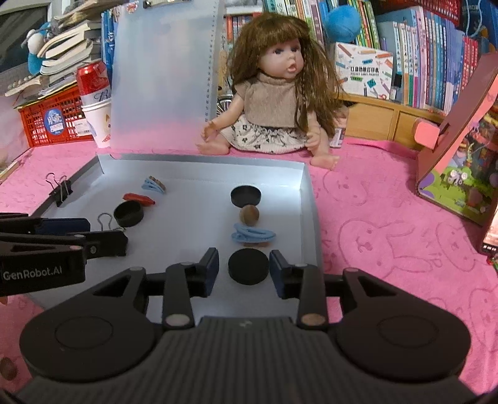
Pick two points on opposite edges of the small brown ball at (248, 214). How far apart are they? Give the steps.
Real span ≈ 1.9 cm
Endpoints: (240, 212), (258, 218)
Span in the image = sqrt((258 - 240)^2 + (218 - 212)^2) = 19 px
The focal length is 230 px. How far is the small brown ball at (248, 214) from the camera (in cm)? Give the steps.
Distance from the camera = focal length * real span / span in the image = 230 * 1.9 / 19 = 23.0 cm
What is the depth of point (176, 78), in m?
0.35
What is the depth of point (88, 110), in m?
0.35
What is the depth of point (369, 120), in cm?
37.9
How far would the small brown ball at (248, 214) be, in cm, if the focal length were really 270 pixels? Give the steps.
Distance from the camera = focal length * real span / span in the image = 270 * 1.9 / 19 = 27.0 cm
